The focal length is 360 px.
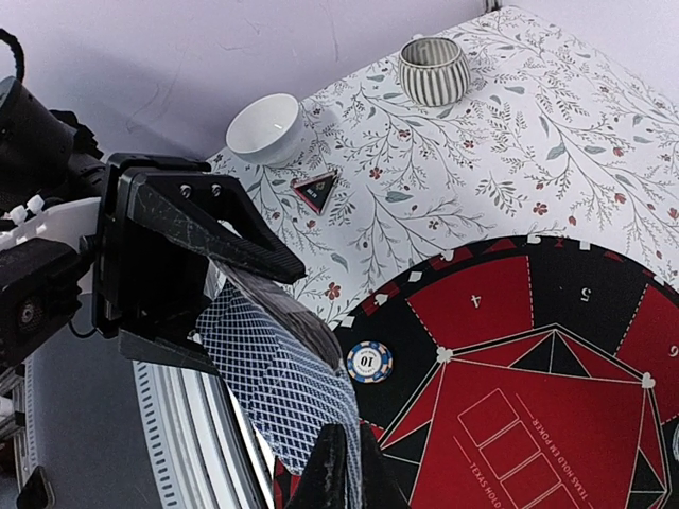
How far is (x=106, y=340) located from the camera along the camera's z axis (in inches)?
18.90

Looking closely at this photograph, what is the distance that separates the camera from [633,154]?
0.340 m

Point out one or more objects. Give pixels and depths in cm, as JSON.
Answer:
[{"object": "round mat", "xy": [509, 350], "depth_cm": 30.3}, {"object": "small dark triangle", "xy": [315, 192], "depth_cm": 46.5}]

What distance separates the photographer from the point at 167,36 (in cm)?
45.8

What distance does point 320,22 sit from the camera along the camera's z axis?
54.2cm

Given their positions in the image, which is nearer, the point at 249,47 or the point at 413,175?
the point at 413,175

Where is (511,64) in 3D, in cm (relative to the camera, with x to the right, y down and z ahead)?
(26.8, -29.6, 47.2)

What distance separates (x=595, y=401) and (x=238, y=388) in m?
0.304

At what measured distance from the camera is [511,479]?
248mm

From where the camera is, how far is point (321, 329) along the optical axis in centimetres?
11.8

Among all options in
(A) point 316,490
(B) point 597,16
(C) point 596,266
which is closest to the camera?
(A) point 316,490

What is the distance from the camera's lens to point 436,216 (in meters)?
0.395

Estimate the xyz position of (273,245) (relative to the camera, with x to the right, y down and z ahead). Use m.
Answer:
(-0.030, -0.003, 0.155)

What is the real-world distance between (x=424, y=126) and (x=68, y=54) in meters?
0.567

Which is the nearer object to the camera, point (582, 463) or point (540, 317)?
point (582, 463)

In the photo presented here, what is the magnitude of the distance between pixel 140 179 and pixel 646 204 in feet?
1.542

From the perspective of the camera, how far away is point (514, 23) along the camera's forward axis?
0.519 metres

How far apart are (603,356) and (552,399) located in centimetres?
6.4
